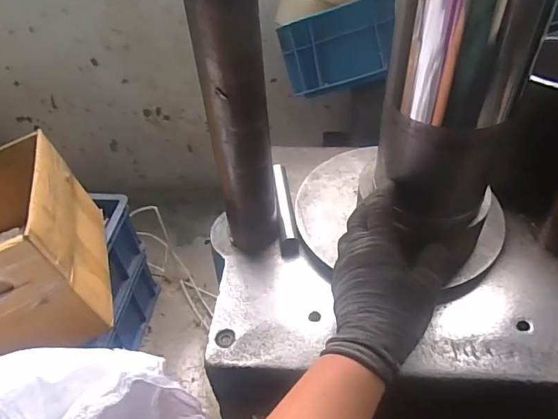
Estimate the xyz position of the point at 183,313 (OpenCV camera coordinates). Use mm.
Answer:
(-218, 236, 1009)

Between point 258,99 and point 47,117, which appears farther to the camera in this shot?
point 47,117

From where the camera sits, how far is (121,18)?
3.214ft

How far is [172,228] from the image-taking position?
1.19 metres

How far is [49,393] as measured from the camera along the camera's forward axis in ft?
1.37

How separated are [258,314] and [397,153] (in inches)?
9.24

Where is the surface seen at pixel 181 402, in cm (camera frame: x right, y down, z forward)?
(-8.5, 16.8, 38.6)

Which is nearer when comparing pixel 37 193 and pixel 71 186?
pixel 37 193

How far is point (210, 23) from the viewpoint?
0.38 meters

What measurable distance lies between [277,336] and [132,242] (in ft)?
1.78

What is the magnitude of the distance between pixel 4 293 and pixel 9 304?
20mm

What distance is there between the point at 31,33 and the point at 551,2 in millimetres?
1066

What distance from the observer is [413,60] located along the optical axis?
37.5 centimetres

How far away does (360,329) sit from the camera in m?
0.37

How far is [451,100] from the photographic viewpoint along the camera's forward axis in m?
0.39

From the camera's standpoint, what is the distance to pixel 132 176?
1.29 metres

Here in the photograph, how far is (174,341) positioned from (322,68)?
0.65 metres

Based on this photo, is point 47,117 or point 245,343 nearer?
point 245,343

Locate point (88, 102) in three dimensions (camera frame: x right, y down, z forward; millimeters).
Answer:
(-492, -277, 1148)

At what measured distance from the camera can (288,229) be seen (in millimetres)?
571

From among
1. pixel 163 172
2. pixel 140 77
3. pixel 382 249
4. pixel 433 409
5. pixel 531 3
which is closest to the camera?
pixel 531 3

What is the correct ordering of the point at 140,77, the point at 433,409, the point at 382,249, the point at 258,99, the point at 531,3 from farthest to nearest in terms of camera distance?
the point at 140,77 → the point at 433,409 → the point at 258,99 → the point at 382,249 → the point at 531,3

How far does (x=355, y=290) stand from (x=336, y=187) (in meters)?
0.25
